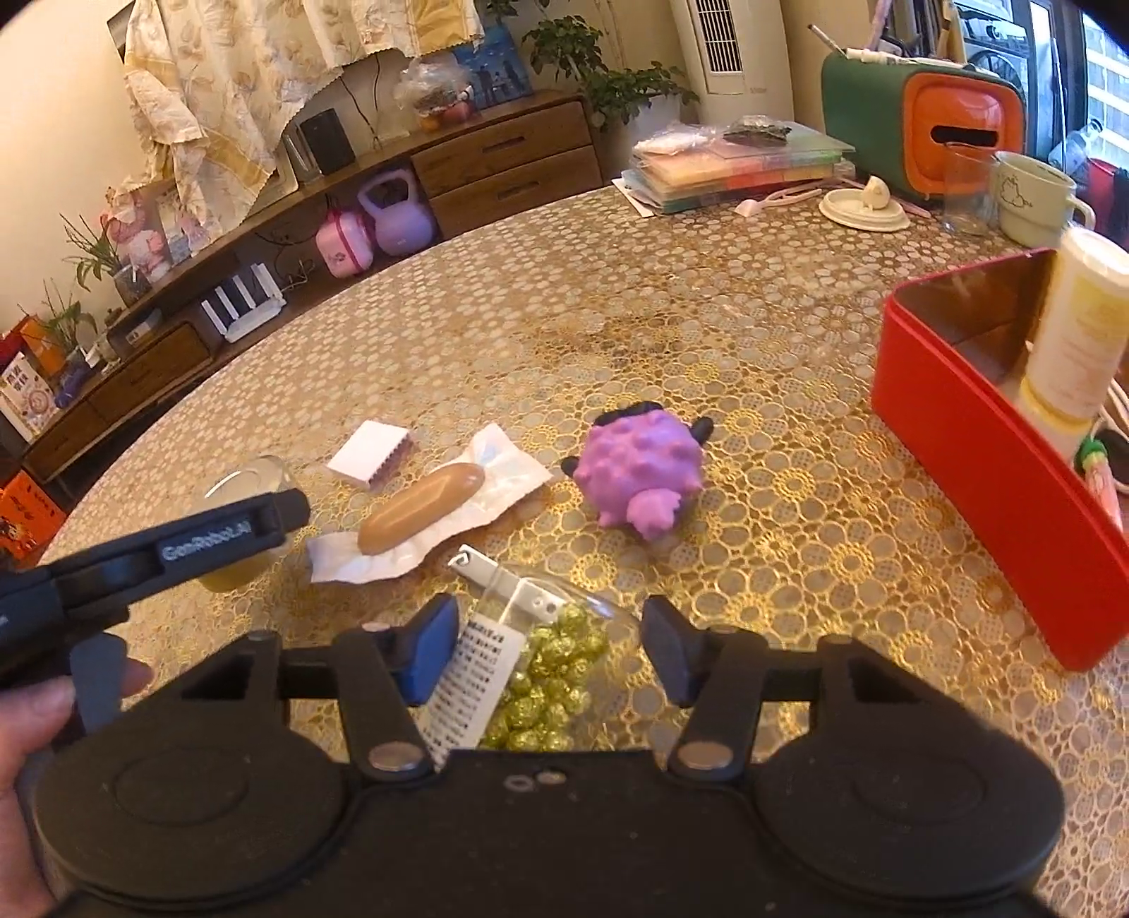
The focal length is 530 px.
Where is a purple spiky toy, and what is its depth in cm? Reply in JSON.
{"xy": [639, 481], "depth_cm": 19.1}
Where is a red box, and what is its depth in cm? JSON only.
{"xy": [988, 495], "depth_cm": 15.5}
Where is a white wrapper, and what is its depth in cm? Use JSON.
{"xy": [500, 477], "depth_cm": 25.0}
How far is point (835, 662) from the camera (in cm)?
7.6
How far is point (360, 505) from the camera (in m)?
0.281
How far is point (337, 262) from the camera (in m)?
1.346
